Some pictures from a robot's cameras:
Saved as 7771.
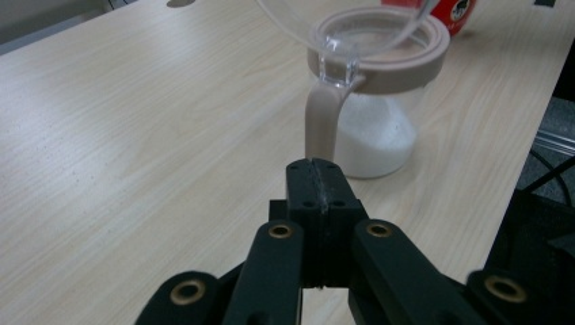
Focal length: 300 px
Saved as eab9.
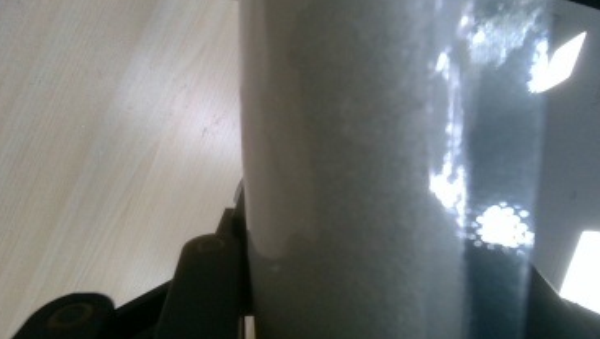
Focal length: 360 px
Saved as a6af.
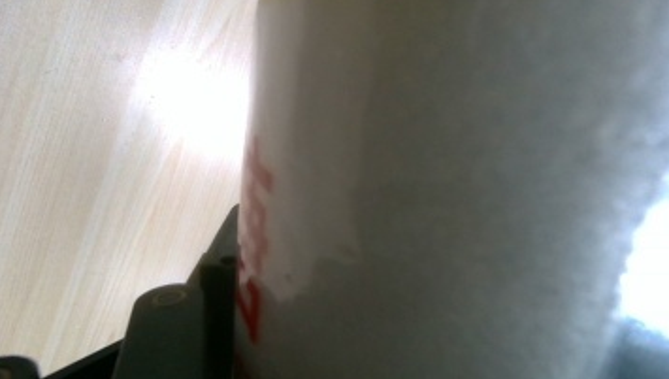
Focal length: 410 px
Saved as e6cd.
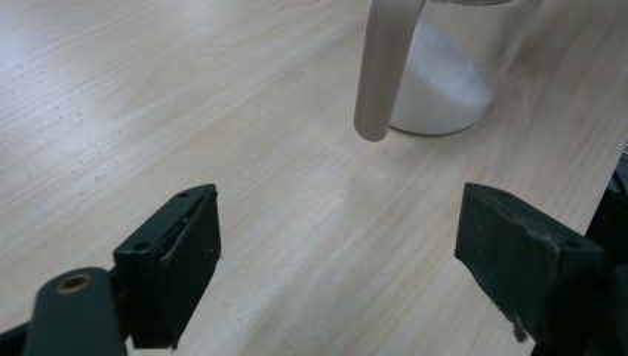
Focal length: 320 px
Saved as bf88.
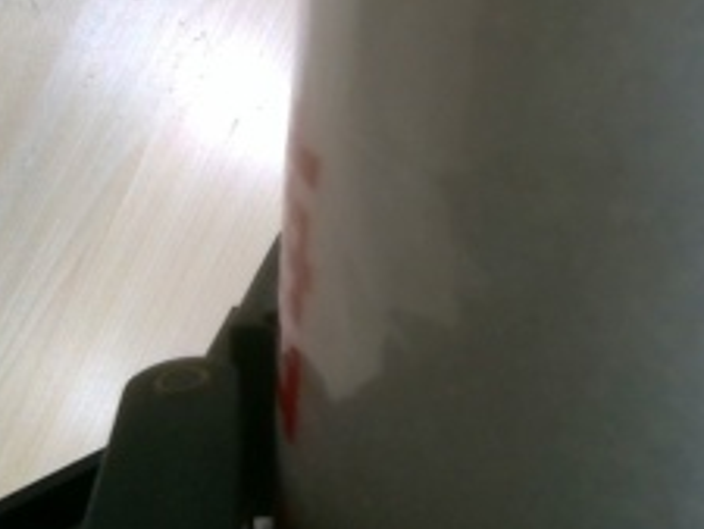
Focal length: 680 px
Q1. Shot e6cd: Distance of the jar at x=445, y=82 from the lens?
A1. about 16.1 cm

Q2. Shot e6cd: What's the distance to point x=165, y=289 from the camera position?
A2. about 6.4 cm

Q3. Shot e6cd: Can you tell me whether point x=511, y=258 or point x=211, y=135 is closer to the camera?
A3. point x=511, y=258

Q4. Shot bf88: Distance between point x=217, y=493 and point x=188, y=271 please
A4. about 33.3 cm

